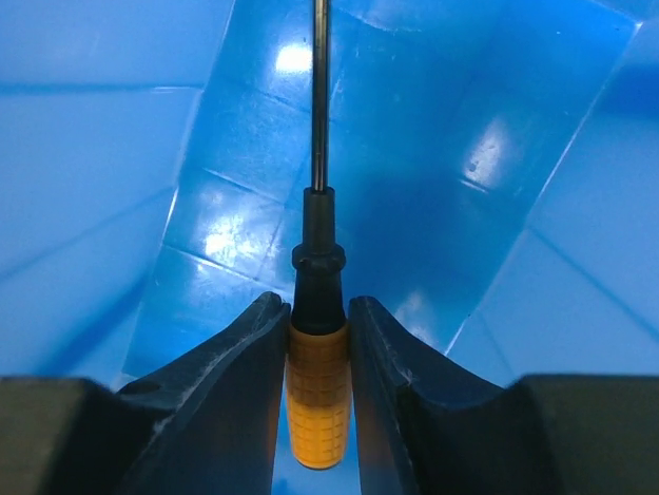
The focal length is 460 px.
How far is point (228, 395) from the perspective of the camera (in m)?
0.073

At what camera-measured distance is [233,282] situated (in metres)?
0.183

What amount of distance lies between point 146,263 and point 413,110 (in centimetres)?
11.4

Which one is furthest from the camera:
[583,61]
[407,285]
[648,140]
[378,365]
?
[407,285]

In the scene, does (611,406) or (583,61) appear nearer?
(611,406)

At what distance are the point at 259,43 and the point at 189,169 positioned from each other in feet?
0.168

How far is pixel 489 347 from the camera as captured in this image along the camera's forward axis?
170 millimetres

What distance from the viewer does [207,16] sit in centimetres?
13.8

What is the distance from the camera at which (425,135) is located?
16.0cm

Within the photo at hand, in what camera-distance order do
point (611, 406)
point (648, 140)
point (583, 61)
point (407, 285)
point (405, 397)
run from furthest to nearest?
point (407, 285), point (583, 61), point (648, 140), point (405, 397), point (611, 406)

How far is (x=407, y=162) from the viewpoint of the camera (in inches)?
6.46

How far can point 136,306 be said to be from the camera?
0.185m

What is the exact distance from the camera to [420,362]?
0.086 metres

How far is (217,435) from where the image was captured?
0.214ft

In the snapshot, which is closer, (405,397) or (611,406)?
(611,406)

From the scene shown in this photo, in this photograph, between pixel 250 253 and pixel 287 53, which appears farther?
pixel 250 253

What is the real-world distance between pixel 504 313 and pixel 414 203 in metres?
0.052

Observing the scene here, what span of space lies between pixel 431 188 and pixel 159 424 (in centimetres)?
13.8

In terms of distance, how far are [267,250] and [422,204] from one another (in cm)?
6.2

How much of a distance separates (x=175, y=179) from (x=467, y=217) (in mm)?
109

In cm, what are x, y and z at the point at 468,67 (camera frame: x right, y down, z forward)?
(4.6, -6.0, 15.1)

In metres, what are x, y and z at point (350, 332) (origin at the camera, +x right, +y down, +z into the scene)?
(0.006, 0.024, 0.128)

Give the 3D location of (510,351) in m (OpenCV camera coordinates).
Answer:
(0.063, 0.036, 0.159)
